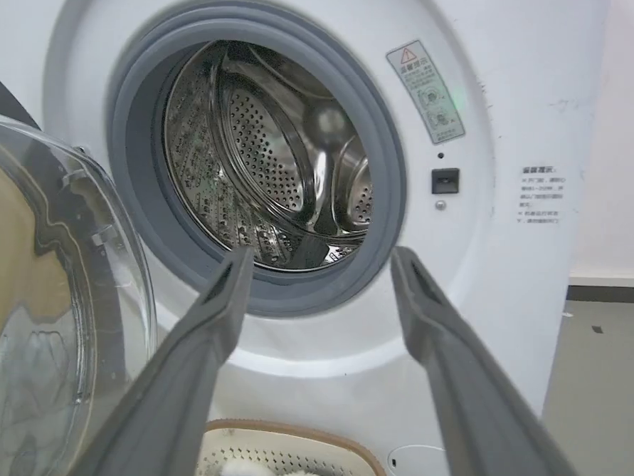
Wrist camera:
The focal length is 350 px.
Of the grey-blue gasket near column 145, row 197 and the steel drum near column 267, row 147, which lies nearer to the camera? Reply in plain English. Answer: Closer: the grey-blue gasket
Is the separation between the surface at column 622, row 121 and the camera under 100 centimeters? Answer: yes
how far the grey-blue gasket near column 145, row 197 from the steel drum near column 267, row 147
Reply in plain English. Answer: Straight line: 37.3 centimeters.
